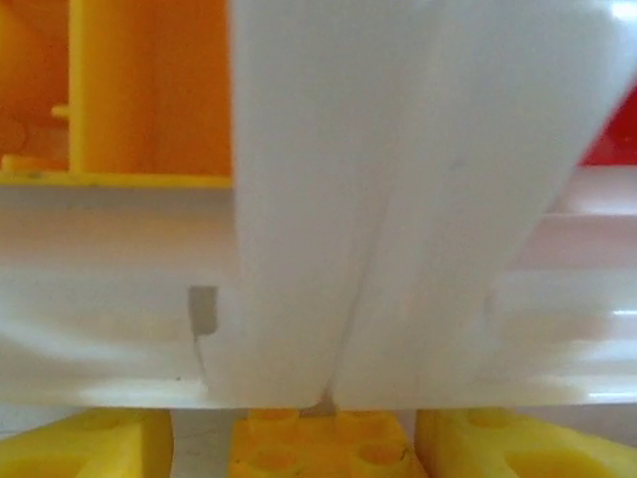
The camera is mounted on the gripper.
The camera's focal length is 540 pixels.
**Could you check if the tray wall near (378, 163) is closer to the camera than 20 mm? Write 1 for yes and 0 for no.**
0

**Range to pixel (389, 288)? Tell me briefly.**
The camera is 55 mm from pixel (389, 288).

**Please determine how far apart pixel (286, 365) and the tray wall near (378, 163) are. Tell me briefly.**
~29 mm

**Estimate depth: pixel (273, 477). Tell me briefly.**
Roughly 73 mm.

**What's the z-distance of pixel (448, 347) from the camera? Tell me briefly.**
That's 62 mm.

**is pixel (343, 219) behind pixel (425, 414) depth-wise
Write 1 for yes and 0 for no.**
0

